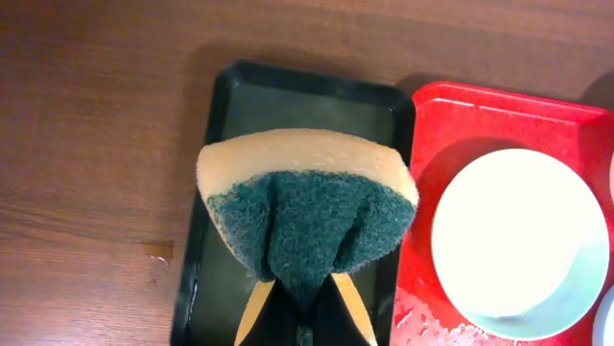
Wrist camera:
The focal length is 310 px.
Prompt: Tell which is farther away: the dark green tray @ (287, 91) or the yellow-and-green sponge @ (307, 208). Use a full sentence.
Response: For the dark green tray @ (287, 91) versus the yellow-and-green sponge @ (307, 208), the deeper object is the dark green tray.

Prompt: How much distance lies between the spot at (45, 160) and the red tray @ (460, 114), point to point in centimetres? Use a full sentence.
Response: The actual distance between the spot at (45, 160) and the red tray @ (460, 114) is close to 42.8 cm.

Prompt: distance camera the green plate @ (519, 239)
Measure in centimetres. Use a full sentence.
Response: The distance between the lens and the green plate @ (519, 239) is 33.0 cm.

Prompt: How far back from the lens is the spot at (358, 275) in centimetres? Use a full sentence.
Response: As far as I can tell, the spot at (358, 275) is 30.9 cm from the camera.

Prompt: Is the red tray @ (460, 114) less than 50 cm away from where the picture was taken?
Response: Yep.

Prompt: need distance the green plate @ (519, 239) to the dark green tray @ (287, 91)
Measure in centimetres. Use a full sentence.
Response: The real-world distance between the green plate @ (519, 239) and the dark green tray @ (287, 91) is approximately 29.2 cm.

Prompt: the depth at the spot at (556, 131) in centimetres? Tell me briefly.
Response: The depth of the spot at (556, 131) is 34.8 cm.

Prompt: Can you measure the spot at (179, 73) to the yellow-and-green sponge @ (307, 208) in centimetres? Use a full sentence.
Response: The straight-line distance between the spot at (179, 73) and the yellow-and-green sponge @ (307, 208) is 30.2 cm.

